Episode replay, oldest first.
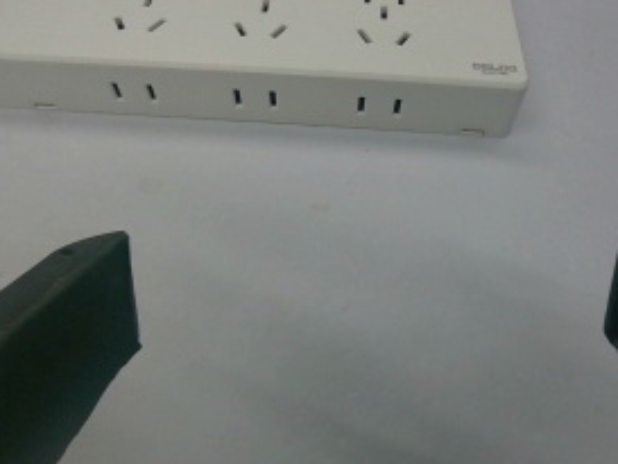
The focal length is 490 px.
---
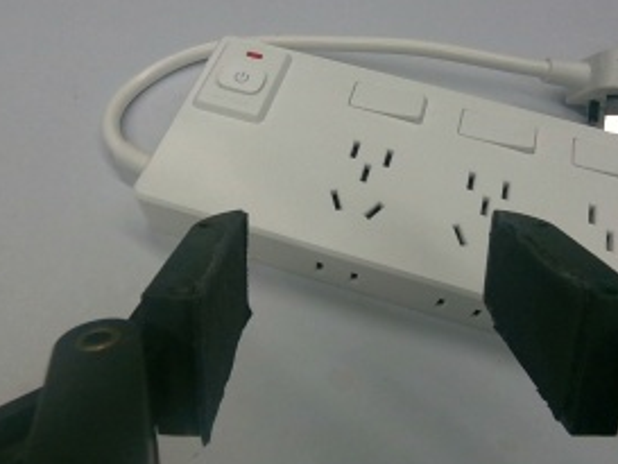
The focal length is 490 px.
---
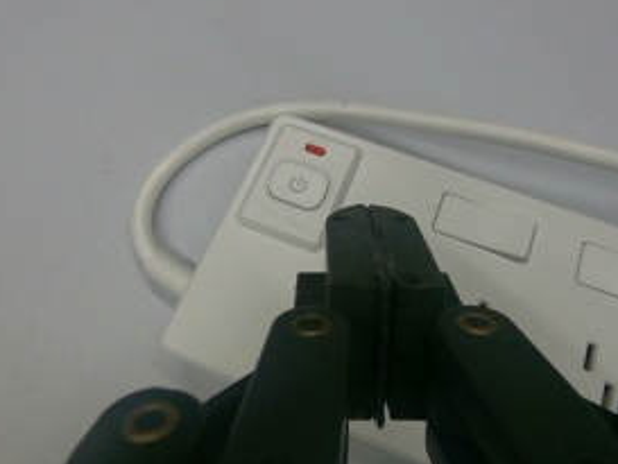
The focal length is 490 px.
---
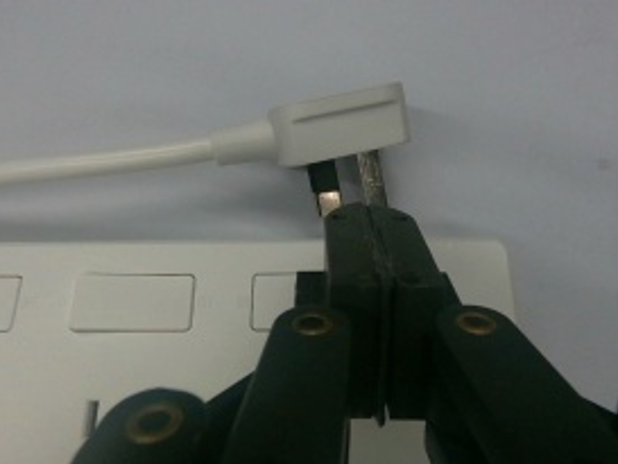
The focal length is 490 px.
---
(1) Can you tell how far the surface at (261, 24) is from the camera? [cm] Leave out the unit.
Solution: 18
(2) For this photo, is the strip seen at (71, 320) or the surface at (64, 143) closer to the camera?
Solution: strip seen at (71, 320)
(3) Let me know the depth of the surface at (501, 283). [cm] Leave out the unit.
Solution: 12
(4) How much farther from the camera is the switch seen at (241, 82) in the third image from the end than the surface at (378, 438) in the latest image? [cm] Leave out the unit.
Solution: 9
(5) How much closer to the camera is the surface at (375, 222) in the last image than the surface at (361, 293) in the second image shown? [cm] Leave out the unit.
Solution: 9
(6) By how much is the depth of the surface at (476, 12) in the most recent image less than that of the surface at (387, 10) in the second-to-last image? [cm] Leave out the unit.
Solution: 4
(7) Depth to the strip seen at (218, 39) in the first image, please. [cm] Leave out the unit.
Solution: 17
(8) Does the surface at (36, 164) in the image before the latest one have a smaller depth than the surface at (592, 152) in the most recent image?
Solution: no
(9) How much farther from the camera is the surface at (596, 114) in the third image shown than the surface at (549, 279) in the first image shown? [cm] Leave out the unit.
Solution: 4
